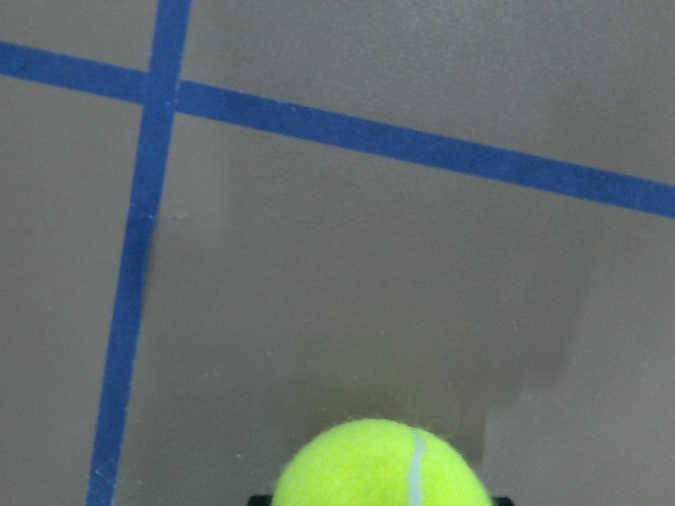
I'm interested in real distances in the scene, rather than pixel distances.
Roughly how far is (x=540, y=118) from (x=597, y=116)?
1.8 centimetres

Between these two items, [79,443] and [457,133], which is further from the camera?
[79,443]

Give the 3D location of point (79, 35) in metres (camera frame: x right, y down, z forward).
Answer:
(-0.081, -0.068, 0.153)

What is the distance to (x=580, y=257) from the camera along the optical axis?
0.160 m

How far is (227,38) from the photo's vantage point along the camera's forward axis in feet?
0.498

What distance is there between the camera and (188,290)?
0.165 m

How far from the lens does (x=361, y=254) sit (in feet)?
0.530

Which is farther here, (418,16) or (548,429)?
(548,429)

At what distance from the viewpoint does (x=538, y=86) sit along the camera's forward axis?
0.498ft

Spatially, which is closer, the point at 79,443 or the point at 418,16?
the point at 418,16

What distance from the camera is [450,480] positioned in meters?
0.130

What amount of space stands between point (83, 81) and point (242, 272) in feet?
0.259

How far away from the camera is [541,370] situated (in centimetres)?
16.7

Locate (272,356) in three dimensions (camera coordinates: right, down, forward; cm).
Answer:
(-2.2, 3.7, 16.8)

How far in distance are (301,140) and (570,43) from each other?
8.8 centimetres

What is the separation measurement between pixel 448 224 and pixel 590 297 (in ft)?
0.177

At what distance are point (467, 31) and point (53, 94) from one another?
13.3 centimetres

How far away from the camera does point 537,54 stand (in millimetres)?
150

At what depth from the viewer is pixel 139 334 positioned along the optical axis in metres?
0.168

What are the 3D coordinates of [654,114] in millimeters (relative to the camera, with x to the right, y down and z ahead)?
(100, -43, 152)

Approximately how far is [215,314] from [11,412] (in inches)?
3.32
